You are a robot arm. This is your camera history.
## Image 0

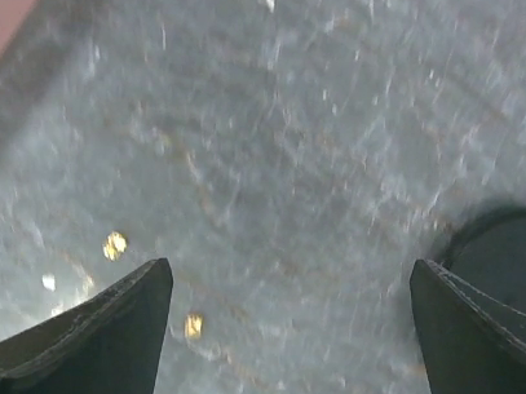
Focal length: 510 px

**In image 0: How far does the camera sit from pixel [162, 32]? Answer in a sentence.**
Pixel [162, 32] sits about 286 mm away.

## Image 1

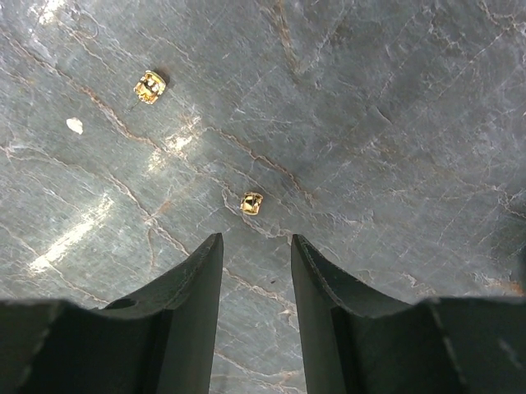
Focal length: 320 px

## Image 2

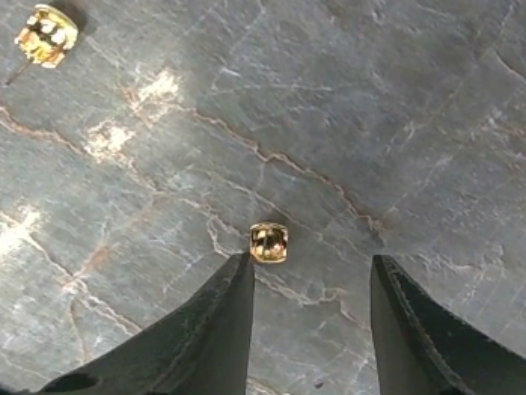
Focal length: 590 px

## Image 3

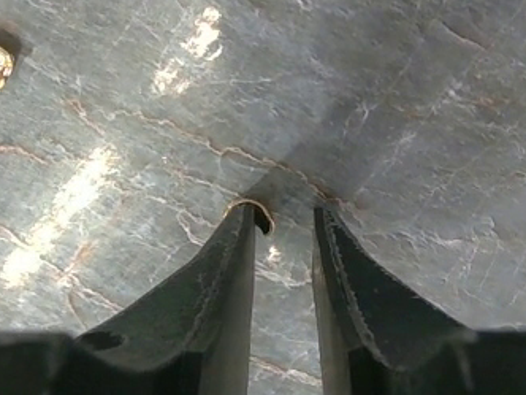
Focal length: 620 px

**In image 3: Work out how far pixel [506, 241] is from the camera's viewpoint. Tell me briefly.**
Roughly 154 mm from the viewpoint.

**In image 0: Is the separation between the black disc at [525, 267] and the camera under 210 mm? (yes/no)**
No

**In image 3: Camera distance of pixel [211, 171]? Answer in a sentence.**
It's roughly 148 mm from the lens.

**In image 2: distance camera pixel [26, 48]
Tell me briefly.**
Around 123 mm.

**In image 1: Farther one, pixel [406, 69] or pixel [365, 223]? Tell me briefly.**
Pixel [365, 223], I'd say.

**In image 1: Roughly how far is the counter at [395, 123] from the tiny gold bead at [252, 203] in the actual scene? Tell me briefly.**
approx 74 mm

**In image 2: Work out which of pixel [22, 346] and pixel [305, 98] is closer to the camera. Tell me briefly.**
Pixel [305, 98], it seems.

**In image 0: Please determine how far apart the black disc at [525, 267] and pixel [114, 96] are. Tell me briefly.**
About 300 mm apart.

